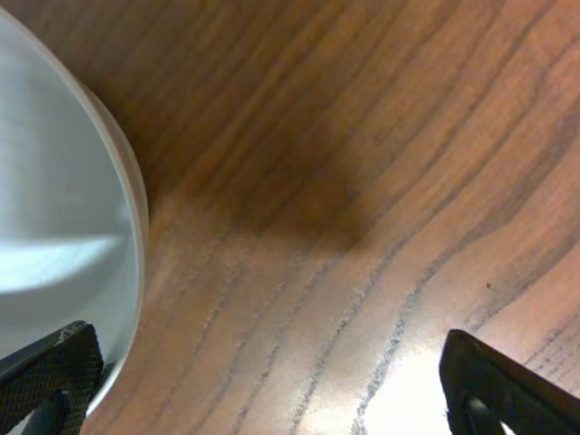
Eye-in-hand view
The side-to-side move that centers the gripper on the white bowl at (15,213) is 8 cm left.
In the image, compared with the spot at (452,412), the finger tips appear higher.
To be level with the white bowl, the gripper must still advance 5 cm.
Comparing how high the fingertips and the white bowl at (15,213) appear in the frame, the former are lower.
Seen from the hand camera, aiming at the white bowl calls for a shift up.
